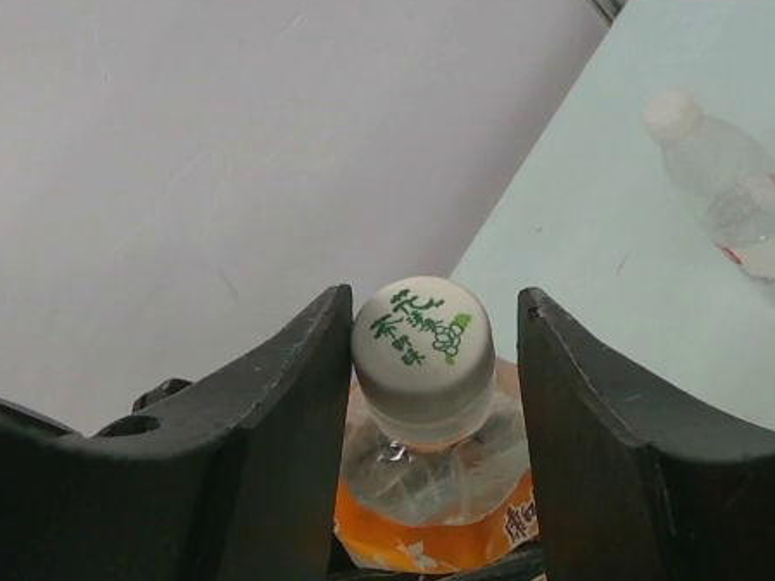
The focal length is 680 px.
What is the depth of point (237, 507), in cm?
6.4
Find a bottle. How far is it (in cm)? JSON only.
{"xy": [732, 187], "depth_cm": 42.3}
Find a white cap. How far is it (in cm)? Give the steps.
Position in the image: (422, 335)
Edge pixels: (411, 278), (438, 443)
Size in the image = √((438 − 411)² + (443 − 278)²) = 167 px
Actual size ≈ 3.4 cm
Distance from the camera = focal length × actual size / size in the image = 680 × 3.4 / 167 = 13.8 cm
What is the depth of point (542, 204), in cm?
81.9
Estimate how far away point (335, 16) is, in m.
0.79
